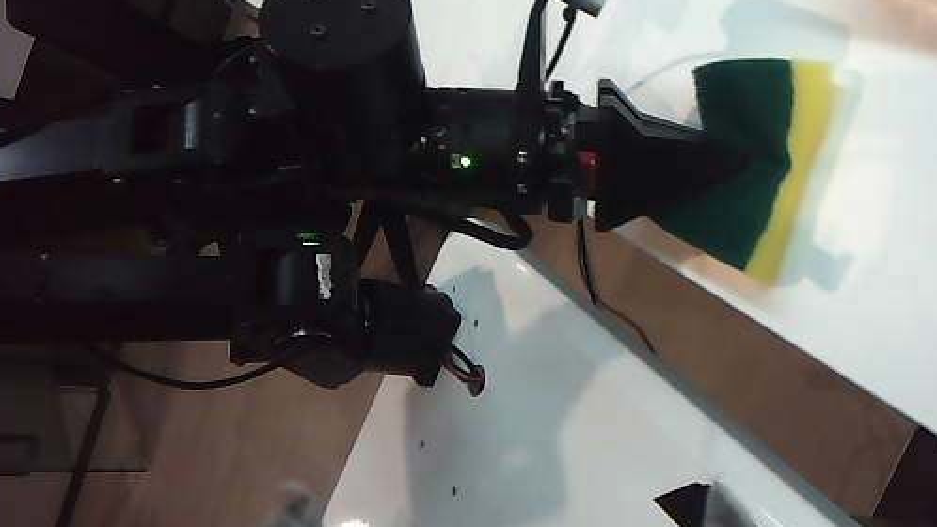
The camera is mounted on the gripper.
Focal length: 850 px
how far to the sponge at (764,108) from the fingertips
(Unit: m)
0.338 meters

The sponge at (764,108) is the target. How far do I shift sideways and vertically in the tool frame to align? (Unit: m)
right by 0.084 meters and down by 0.111 meters

